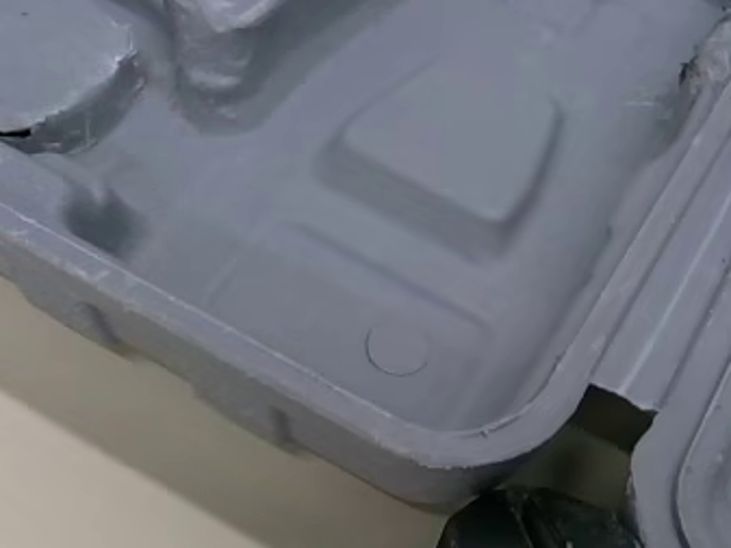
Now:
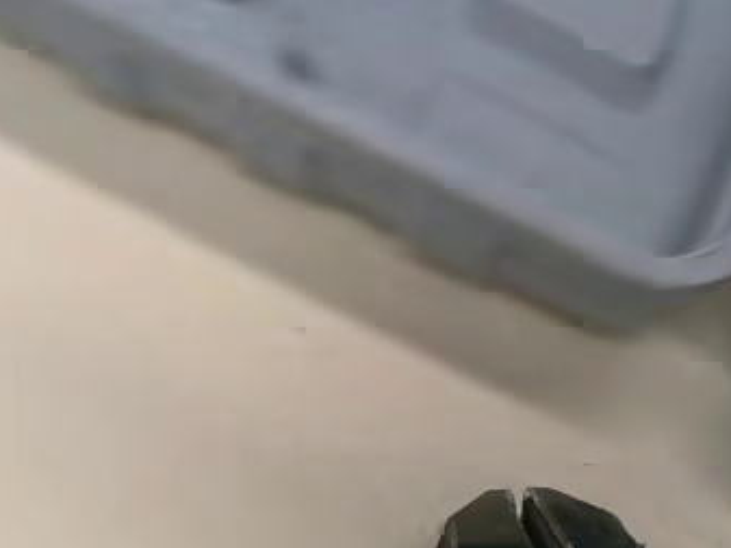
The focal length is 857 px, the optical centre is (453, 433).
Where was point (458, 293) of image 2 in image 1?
[264, 454]
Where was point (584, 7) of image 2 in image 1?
[437, 158]
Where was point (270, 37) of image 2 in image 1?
[65, 191]
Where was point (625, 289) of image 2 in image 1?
[400, 464]
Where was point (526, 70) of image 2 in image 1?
[363, 221]
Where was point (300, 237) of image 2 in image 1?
[103, 389]
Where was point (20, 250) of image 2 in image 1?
out of view
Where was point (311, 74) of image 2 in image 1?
[123, 224]
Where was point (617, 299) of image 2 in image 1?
[401, 474]
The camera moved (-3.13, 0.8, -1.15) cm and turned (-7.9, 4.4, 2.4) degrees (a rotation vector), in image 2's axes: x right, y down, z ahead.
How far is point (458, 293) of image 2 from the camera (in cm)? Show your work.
Same point in image 1: (264, 454)
Lens distortion: small
Without the rotation = (264, 454) rotated by (7.9, -4.4, -2.4) degrees = (191, 344)
Parallax in x = 191 - 458 = -267 px
Pixels from centre = 191 - 453 = -262 px
Depth = (focal length * move right - pixels from centre * move ahead) / parallax = (857 * (-3.13) - (-262) * (-1.15)) / (-267) = (-2682.41 - 301.3) / (-267) = -2983.71 / (-267) = 11.2 cm
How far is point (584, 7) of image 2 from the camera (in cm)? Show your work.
Same point in image 1: (437, 158)
Lens distortion: small
Without the rotation = (437, 158) rotated by (7.9, -4.4, -2.4) degrees = (353, 21)
Parallax in x = 353 - 584 = -231 px
Pixels from centre = 353 - 453 = -100 px
Depth = (focal length * move right - pixels from centre * move ahead) / parallax = (857 * (-3.13) - (-100) * (-1.15)) / (-231) = (-2682.41 - 115) / (-231) = -2797.41 / (-231) = 12.1 cm
